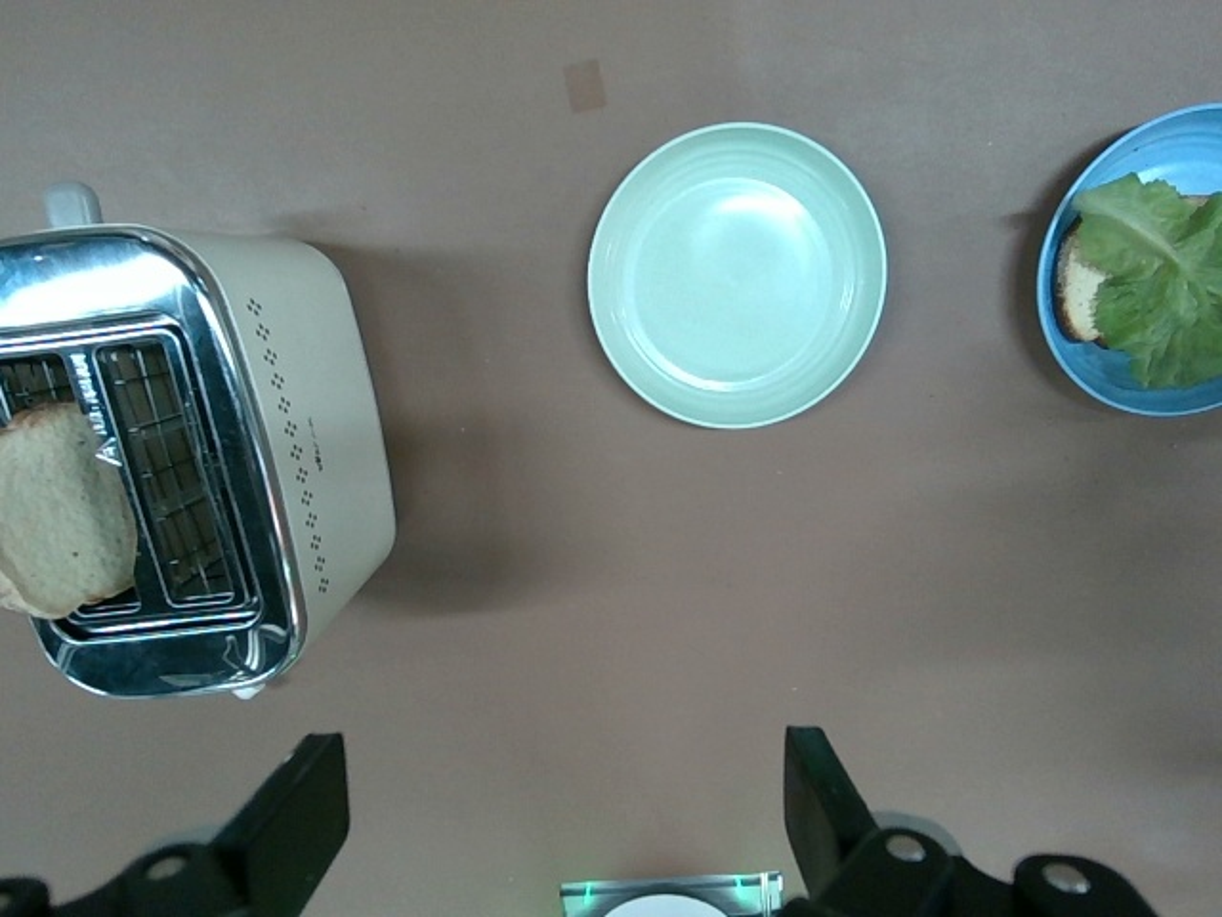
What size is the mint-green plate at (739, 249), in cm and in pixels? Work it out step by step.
Real size ≈ 19.8 cm
Edges: (737, 125), (737, 426)
Size in the image = 426 - 125 = 301 px
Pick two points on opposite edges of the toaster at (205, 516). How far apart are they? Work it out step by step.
Real size ≈ 24.7 cm
Edges: (158, 229), (235, 693)
Size in the image = sqrt((235 - 158)^2 + (693 - 229)^2) = 470 px
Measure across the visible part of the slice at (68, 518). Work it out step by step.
Real size ≈ 10.6 cm
Edges: (68, 404), (68, 614)
Size in the image = 614 - 404 = 210 px
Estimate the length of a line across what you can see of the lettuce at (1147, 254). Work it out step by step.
Real size ≈ 13.2 cm
Edges: (1147, 184), (1147, 386)
Size in the image = 386 - 184 = 202 px
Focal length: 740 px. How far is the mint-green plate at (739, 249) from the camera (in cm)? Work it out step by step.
Depth = focal length * real size / size in the image = 740 * 19.8 / 301 = 48.7 cm
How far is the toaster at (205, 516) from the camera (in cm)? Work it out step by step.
Depth = focal length * real size / size in the image = 740 * 24.7 / 470 = 38.9 cm
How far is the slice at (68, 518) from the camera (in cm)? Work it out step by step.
Depth = focal length * real size / size in the image = 740 * 10.6 / 210 = 37.4 cm
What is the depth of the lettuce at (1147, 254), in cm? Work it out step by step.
Depth = focal length * real size / size in the image = 740 * 13.2 / 202 = 48.4 cm
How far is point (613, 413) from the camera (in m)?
0.543
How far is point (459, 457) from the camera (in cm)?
55.5
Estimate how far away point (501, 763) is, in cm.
62.3
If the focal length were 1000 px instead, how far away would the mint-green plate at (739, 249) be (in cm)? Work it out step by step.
Depth = focal length * real size / size in the image = 1000 * 19.8 / 301 = 65.8 cm
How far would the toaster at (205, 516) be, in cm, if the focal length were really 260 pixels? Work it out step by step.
Depth = focal length * real size / size in the image = 260 * 24.7 / 470 = 13.7 cm
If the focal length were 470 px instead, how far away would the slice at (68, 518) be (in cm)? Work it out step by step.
Depth = focal length * real size / size in the image = 470 * 10.6 / 210 = 23.7 cm
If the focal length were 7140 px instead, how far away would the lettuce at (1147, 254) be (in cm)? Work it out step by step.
Depth = focal length * real size / size in the image = 7140 * 13.2 / 202 = 466.6 cm
